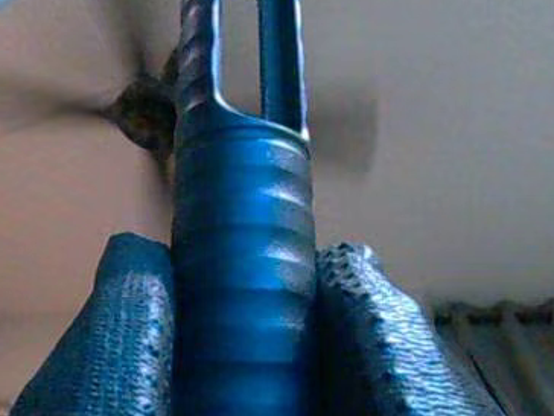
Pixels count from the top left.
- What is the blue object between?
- The two textured gripper fingers
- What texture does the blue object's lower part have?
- Rounded horizontal ridges
- What's the depth of pixel (259,121) in this frame? Roughly is fine.
- 10 centimeters.
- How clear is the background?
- The background is soft and grainy, with the fan blades blurred.
- For this image, determine the depth of the dark blue dustpan handle at (241,253). Roughly is fine.
- 8 centimeters.
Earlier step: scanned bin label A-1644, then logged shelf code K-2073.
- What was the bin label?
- A-1644
